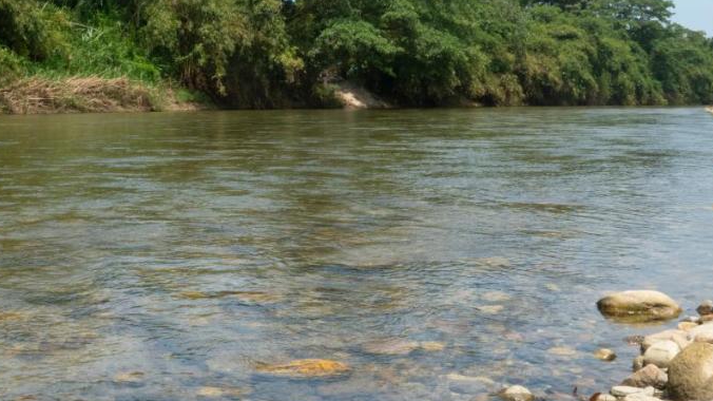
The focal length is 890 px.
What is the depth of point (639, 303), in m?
3.568
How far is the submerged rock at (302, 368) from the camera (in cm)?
283.2
